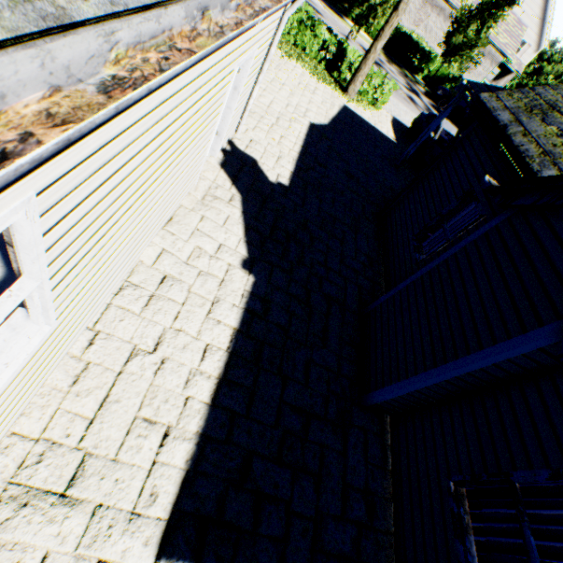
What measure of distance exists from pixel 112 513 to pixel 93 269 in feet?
7.82

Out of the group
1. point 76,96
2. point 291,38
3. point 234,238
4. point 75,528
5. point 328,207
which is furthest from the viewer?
point 291,38

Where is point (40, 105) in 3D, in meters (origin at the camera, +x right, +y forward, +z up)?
(-0.77, 0.98, 0.56)

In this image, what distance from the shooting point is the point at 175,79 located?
2584 mm

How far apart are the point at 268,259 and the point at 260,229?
753mm

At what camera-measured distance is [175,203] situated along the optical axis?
5.09 m

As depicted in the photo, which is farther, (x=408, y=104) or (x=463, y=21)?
(x=463, y=21)

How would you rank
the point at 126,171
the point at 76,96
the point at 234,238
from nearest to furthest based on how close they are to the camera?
the point at 76,96 < the point at 126,171 < the point at 234,238

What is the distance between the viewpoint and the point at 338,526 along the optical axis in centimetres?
378

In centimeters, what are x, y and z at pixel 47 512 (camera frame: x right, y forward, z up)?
(-212, 271, -209)

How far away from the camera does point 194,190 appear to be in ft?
19.2

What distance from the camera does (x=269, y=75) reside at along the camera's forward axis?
35.4 feet

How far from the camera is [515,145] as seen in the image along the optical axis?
5124 millimetres

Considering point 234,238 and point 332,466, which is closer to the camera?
point 332,466

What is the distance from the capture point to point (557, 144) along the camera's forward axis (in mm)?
4906

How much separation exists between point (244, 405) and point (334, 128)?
34.3 ft

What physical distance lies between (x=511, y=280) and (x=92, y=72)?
4373mm

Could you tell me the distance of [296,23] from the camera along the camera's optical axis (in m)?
13.5

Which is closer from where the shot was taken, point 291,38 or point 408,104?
point 291,38

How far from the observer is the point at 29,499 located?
2701mm

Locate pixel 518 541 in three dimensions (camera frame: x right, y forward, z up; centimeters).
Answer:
(257, 313, -282)

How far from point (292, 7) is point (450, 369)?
6.85m

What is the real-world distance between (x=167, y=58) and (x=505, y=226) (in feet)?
14.7
